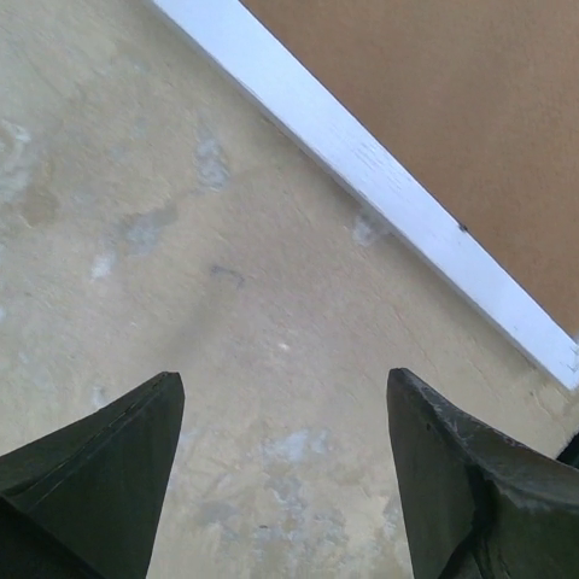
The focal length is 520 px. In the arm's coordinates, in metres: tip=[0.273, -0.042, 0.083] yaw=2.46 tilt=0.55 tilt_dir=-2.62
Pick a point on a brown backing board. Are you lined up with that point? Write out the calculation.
Brown backing board: pixel (569, 115)
Where the gripper would land: (255, 299)
Error right in the picture ≈ 0.134 m
Error up in the picture ≈ 0.074 m
Picture right, in the arm's axes = (cos(yaw), sin(yaw)) = (cos(2.46), sin(2.46)) = (-0.777, 0.630)
Picture up, in the arm's axes = (-sin(yaw), cos(yaw)) = (-0.630, -0.777)
Move = error right · picture right + error up · picture up = 0.134 · (-0.777, 0.630) + 0.074 · (-0.630, -0.777) = (-0.151, 0.027) m
Goal = tip + move = (0.273, -0.042) + (-0.151, 0.027) = (0.122, -0.015) m
Length of the move = √((-0.151)² + 0.027²) = 0.153 m
Lined up (within 0.02 m)? 0.153 ≥ 0.02, so no
